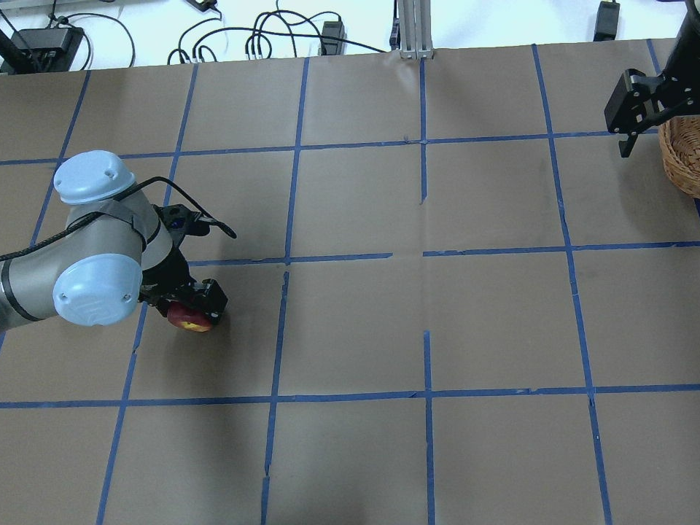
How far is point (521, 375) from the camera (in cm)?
79.1
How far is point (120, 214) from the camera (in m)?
0.565
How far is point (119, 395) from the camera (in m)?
0.807
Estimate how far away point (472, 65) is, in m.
1.048
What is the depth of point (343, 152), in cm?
98.3
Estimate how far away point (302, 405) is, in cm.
79.0
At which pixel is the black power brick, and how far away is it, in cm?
(607, 24), 115.4 cm
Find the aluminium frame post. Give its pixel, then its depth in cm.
(415, 17), 97.4 cm
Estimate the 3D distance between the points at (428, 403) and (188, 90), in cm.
81.9
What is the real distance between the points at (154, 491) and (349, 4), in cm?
112.2
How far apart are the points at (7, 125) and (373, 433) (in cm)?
99.4
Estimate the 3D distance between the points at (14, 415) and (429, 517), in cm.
66.8
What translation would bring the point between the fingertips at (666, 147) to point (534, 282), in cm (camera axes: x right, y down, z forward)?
-6.9, 15.7, 30.8
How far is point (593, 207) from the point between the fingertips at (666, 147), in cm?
36.2
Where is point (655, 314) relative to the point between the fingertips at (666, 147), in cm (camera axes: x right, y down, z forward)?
11.8, 20.7, 27.6
